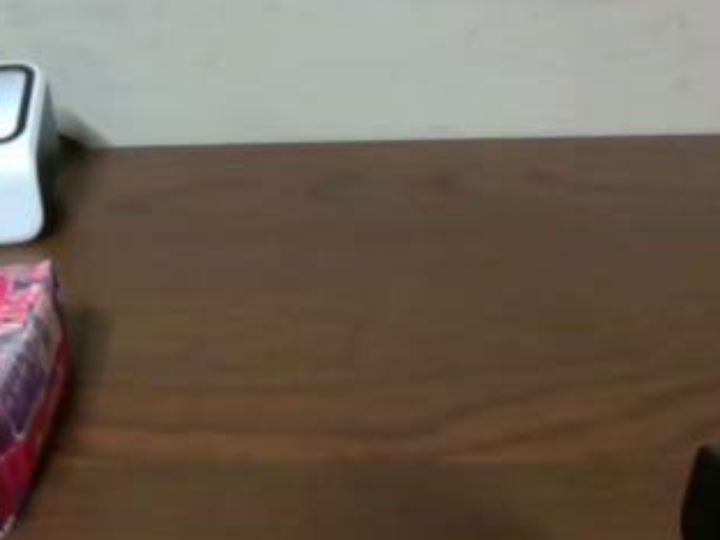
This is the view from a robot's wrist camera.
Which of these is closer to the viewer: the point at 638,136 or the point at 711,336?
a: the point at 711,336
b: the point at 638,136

a

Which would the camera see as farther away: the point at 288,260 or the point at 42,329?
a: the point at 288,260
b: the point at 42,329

a

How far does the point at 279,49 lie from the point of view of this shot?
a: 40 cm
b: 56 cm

b

